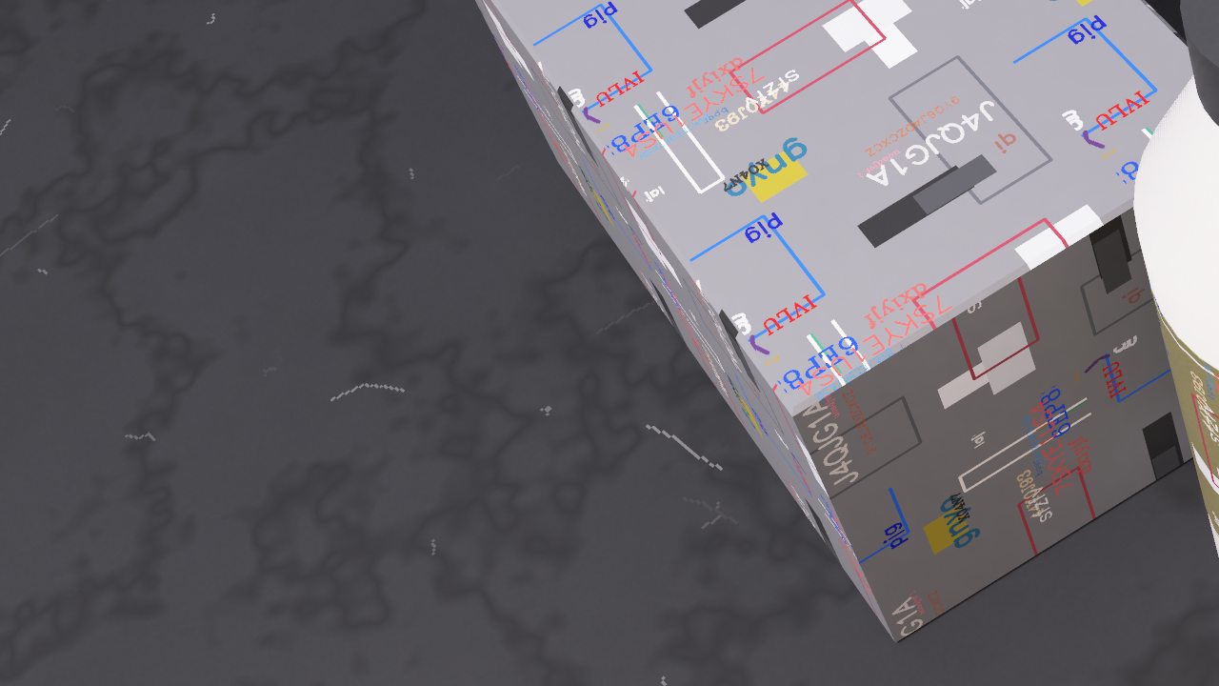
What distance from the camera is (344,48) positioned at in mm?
535

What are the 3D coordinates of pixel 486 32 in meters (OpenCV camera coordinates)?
(-0.025, -0.062, 0.524)

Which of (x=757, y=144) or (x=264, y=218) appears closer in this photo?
(x=757, y=144)

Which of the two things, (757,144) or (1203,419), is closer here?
(1203,419)

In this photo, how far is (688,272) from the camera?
38.6 cm

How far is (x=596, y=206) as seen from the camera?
18.56 inches

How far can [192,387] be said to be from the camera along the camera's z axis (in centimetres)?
49.3

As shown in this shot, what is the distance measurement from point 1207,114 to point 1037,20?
0.072 metres

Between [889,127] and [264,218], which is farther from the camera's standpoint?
[264,218]

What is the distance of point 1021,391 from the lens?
0.385 m

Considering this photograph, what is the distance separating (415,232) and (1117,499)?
5.93 inches

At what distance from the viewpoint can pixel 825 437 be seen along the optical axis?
371 millimetres

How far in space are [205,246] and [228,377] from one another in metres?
0.034

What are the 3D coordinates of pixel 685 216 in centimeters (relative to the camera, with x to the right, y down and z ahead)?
(1.1, -1.9, 39.1)

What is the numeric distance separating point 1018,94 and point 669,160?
5.3 centimetres

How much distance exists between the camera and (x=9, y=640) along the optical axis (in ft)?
1.547

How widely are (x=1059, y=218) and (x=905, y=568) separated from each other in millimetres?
64

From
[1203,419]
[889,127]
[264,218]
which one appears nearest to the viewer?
[1203,419]

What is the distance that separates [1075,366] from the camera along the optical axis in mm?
387

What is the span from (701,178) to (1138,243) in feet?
0.215

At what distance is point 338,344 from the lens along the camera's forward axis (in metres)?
0.488

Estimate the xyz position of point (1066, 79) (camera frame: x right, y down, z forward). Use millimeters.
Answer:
(67, -38, 384)

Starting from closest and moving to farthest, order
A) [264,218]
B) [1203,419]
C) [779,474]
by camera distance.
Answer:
[1203,419], [779,474], [264,218]
